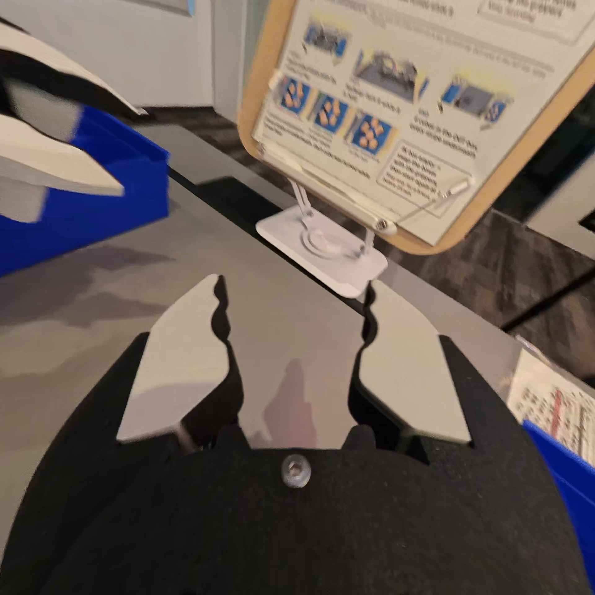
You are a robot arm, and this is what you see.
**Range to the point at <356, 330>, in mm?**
I'd estimate 358 mm.

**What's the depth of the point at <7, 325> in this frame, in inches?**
Looks like 9.9 in.

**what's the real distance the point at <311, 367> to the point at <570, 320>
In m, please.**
My estimate is 2.577 m.

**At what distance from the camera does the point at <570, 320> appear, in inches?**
Roughly 74.0 in from the viewpoint.

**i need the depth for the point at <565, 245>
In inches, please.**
Estimated at 115.8 in.

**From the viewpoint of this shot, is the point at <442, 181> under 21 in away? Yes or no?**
yes

